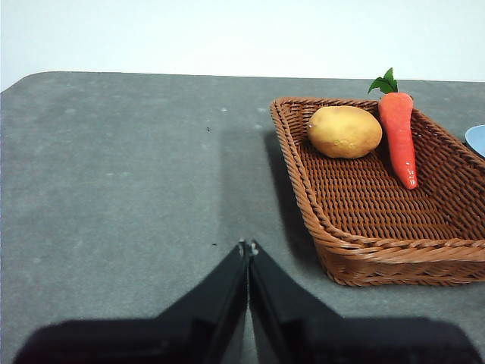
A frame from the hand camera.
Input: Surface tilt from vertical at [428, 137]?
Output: Around 24 deg
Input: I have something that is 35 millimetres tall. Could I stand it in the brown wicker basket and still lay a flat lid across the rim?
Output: Yes
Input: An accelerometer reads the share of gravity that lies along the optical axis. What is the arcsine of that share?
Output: Around 33 deg
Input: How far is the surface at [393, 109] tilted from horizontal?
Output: Around 31 deg
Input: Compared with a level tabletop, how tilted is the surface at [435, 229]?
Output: Around 0 deg
